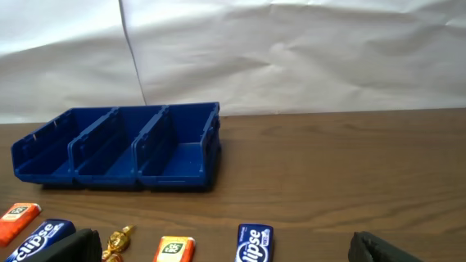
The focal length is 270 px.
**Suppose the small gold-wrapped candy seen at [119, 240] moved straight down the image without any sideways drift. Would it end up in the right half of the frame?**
No

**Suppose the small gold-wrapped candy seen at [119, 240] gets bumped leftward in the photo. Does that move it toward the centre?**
No

